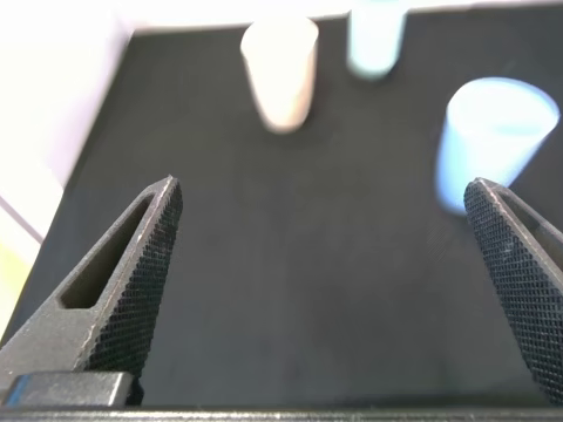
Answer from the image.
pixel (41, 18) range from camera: 44.3 cm
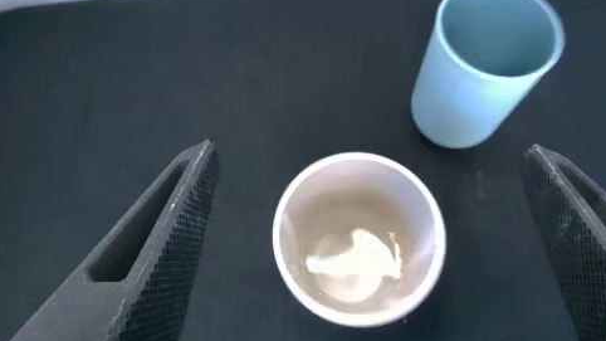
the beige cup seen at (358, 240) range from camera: 27.0 cm
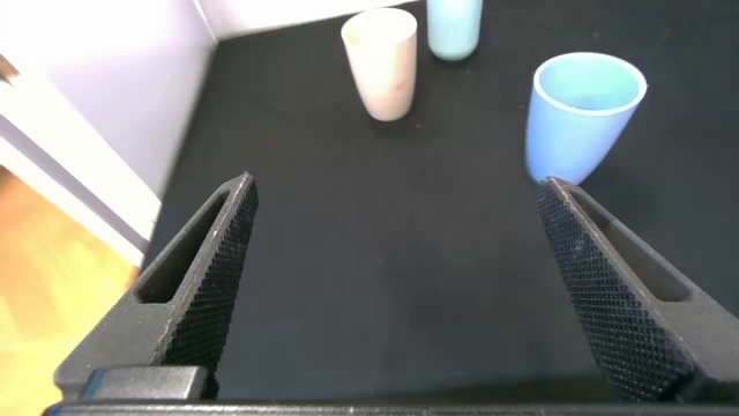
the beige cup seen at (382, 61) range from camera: 38.5 cm
